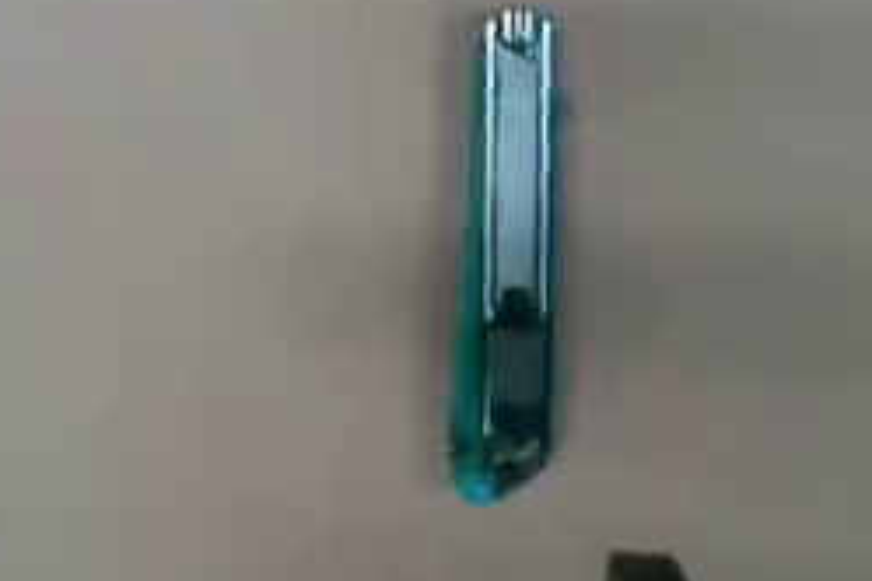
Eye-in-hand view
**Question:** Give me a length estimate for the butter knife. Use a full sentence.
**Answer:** I can't spot any butter knife.

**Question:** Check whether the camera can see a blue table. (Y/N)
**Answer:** N

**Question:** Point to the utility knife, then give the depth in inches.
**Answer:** (516,260), 18.0 inches

